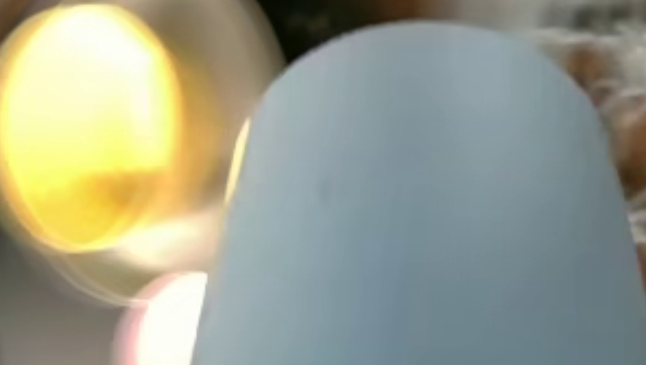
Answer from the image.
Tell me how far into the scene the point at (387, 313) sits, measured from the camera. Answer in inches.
2.9 inches
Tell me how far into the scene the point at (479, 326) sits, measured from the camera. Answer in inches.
2.8 inches
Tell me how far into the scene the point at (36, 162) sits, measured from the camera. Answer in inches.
16.1 inches
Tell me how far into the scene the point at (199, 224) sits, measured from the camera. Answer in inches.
15.6 inches
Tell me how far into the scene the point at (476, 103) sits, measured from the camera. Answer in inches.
3.7 inches
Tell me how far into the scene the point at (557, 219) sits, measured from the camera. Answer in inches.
3.3 inches
